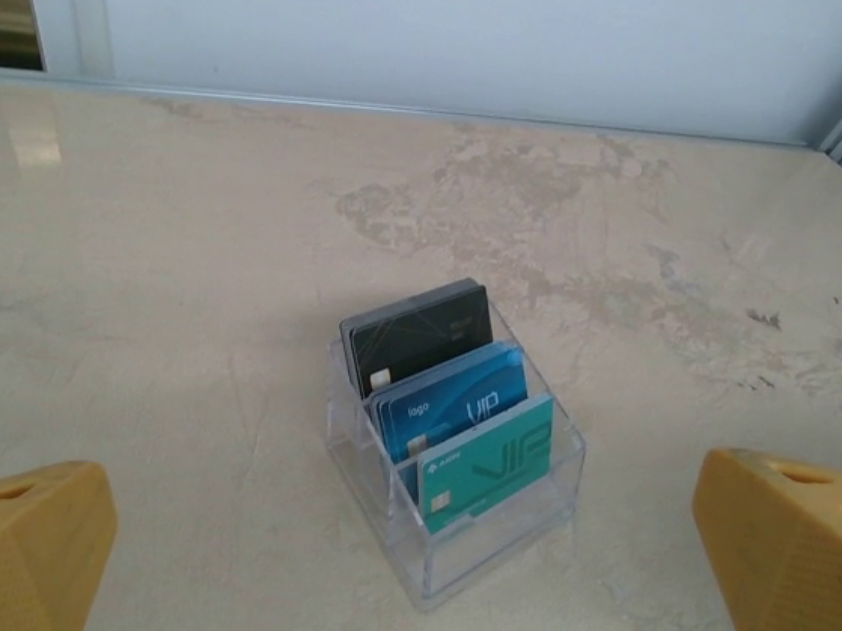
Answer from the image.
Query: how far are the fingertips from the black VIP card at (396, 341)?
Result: 20.6 centimetres
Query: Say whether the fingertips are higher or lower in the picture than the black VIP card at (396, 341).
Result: Lower
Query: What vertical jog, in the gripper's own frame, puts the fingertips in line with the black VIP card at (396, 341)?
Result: Down: 9.4 centimetres
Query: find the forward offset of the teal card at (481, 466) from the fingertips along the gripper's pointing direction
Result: 14.6 centimetres
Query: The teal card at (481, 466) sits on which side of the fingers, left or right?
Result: Right
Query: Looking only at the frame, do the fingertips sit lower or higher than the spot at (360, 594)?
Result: Higher
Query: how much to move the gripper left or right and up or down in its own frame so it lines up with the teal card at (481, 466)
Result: Right: 4.1 centimetres and down: 14.3 centimetres
